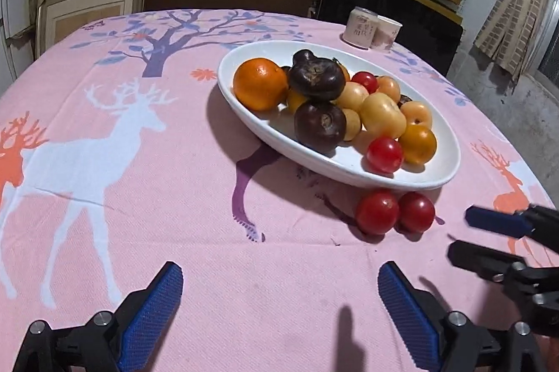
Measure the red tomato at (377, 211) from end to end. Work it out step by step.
Real size ≈ 2.9 cm
Opposite edges: (377, 190), (377, 235)
Size in pixels = 235 − 190 = 45 px
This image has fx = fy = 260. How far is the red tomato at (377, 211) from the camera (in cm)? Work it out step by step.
Depth = focal length × real size ÷ size in pixels = 260 × 2.9 ÷ 45 = 16.8 cm
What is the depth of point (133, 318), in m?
0.071
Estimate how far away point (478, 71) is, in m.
1.180
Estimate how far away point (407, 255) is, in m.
0.167
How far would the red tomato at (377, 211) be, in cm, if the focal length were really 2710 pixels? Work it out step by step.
Depth = focal length × real size ÷ size in pixels = 2710 × 2.9 ÷ 45 = 174.6 cm
